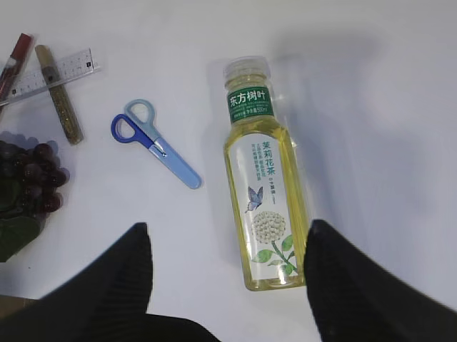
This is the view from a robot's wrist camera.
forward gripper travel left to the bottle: 16cm
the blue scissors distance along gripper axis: 26cm
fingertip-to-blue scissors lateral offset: left by 8cm
